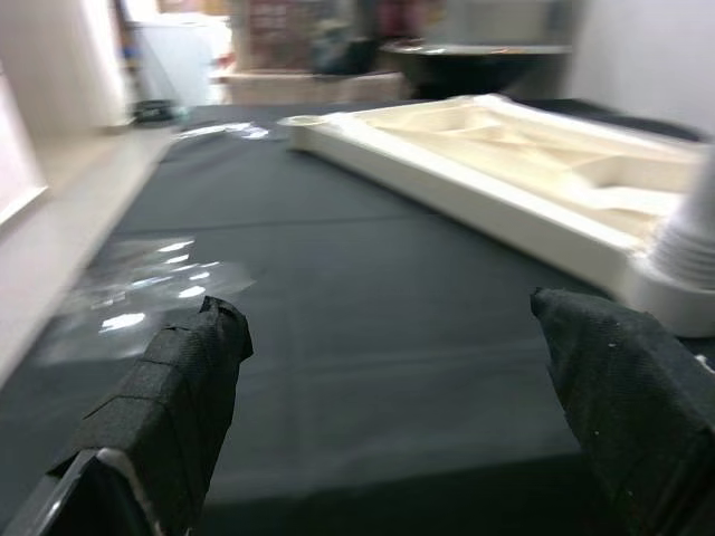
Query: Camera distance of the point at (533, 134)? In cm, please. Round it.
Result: approximately 63 cm
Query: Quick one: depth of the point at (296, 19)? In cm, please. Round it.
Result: approximately 125 cm
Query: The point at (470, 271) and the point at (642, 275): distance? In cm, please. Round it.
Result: approximately 11 cm
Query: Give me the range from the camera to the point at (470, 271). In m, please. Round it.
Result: approximately 0.35 m
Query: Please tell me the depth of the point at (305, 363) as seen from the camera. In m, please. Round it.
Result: approximately 0.25 m
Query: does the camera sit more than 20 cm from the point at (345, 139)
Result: yes
